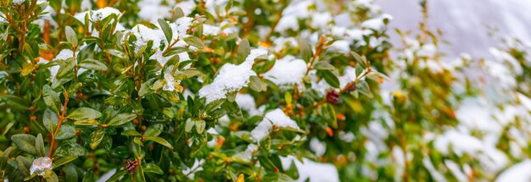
Determine whether the spot at pixel x=286, y=76 or the green leaf @ x=84, y=113 is closer to the camera. Answer in a sentence. The green leaf @ x=84, y=113 sits closer.
Looking at this photo, what's the depth of the brown twig @ x=58, y=123? Answer in a sentence. I'd say 37 centimeters.
If I'm looking through this camera, how far away is the spot at pixel x=114, y=40? Answer in a sentence. It's about 37 centimeters away.
